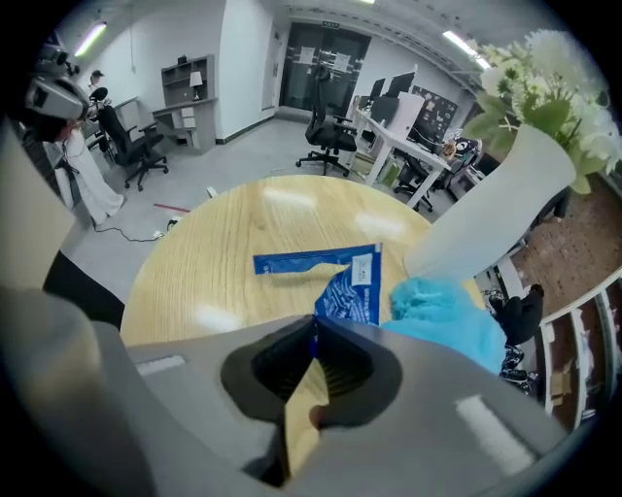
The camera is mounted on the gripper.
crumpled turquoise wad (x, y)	(443,313)
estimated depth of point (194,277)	5.5 inches.
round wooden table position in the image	(233,262)
